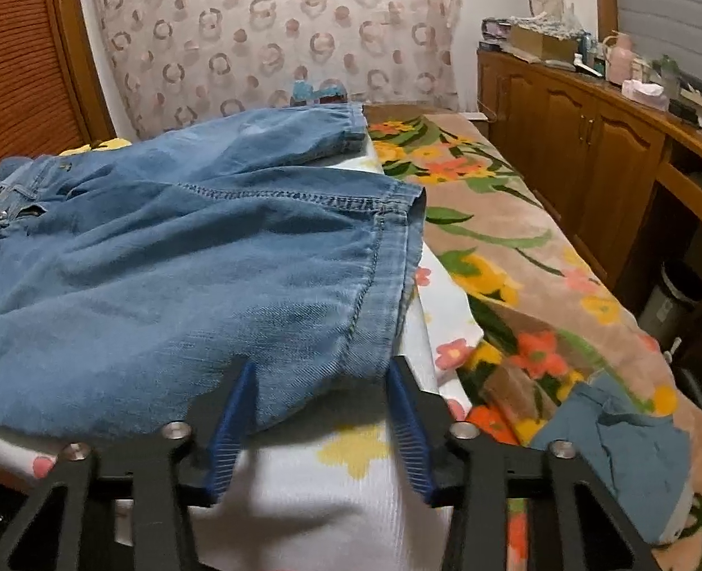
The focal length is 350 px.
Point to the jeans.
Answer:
(165,275)

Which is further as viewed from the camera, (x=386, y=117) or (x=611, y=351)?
(x=386, y=117)

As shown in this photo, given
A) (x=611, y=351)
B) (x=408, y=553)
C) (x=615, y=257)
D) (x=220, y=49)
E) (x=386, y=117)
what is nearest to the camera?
(x=408, y=553)

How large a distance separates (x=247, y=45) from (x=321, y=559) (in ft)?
7.45

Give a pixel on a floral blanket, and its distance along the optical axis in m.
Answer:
[520,253], 0.625 m

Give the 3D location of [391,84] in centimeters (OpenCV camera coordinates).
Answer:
(26.8, -119.1, 185.6)

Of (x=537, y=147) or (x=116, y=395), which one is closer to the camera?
(x=116, y=395)

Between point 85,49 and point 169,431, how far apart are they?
99.39 inches

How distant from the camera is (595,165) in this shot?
3.265ft

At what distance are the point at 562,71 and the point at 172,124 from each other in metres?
2.30

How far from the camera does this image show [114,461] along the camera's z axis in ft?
0.19

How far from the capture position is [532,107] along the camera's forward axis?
1333 mm

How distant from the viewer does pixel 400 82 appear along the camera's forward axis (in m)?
1.84

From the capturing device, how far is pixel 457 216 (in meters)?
0.74

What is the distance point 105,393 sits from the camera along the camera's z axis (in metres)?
0.10

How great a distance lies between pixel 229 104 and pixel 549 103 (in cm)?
182.7

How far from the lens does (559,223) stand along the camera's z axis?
1.30m

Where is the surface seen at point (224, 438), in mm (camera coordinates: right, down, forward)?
(-29, 36, 73)

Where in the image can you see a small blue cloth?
(615, 461)

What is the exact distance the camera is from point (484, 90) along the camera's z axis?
1.78 meters

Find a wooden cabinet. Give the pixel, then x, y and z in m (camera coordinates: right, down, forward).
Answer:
[604,151], at (0.899, -0.452, 0.928)
